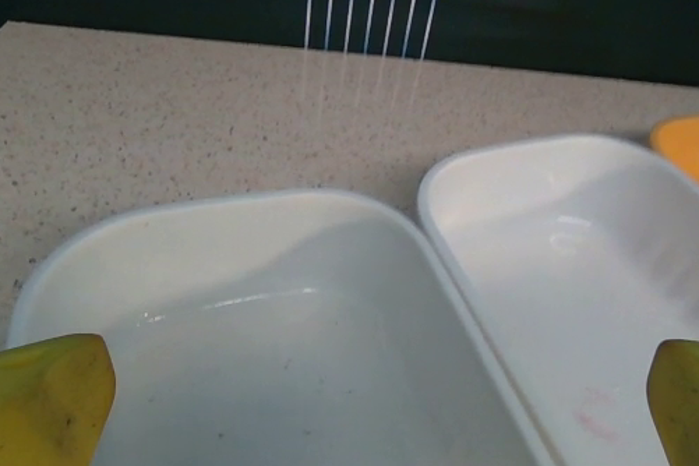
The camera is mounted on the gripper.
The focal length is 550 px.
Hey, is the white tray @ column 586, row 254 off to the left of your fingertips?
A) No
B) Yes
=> A
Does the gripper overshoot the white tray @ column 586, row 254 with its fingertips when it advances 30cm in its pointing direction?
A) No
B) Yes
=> B
